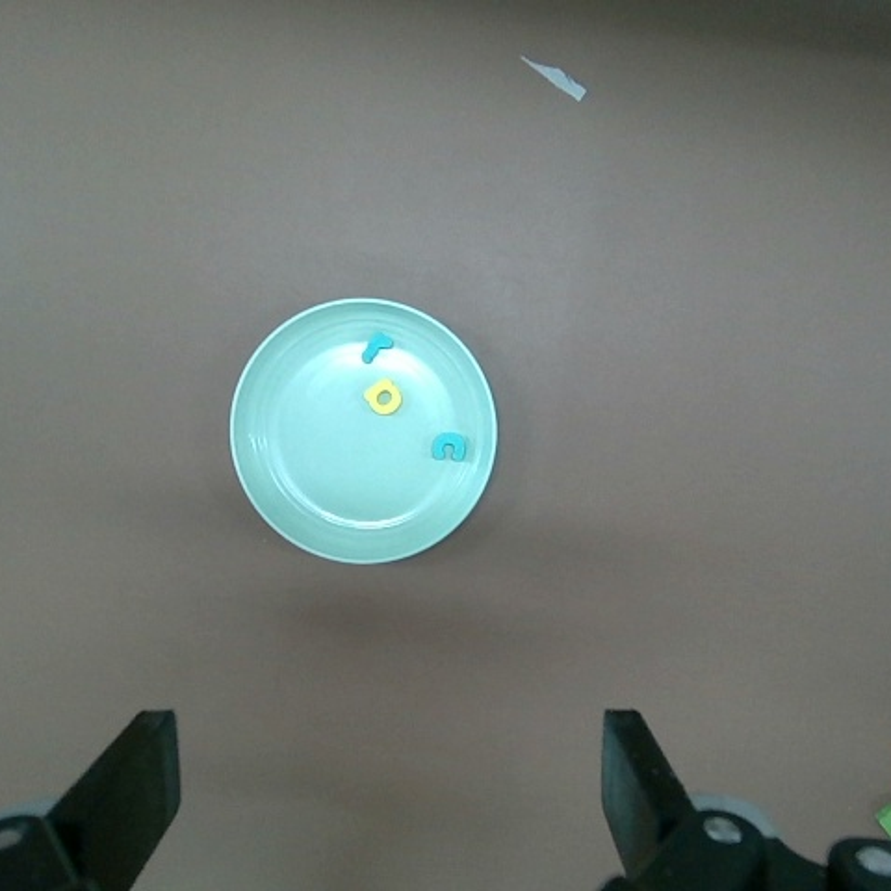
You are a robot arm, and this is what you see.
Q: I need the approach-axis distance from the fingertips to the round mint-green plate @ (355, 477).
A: approximately 15.7 in
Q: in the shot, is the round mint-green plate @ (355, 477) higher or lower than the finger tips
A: higher
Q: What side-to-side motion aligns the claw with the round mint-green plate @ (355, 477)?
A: left by 2.2 in
